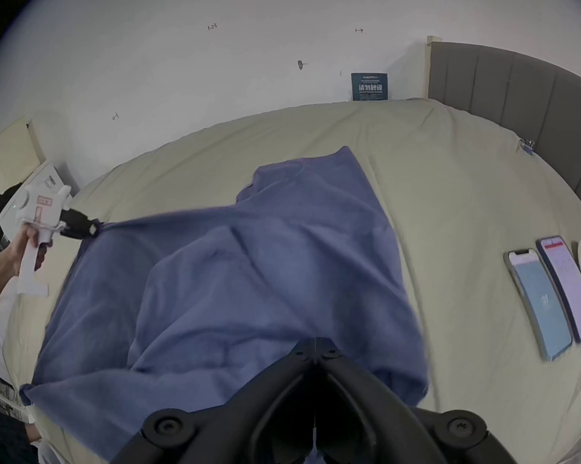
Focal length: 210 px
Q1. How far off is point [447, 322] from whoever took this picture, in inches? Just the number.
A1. 5.7

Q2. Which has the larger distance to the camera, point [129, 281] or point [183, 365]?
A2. point [129, 281]

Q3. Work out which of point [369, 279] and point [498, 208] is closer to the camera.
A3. point [369, 279]

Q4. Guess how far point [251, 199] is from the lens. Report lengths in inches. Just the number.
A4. 11.3

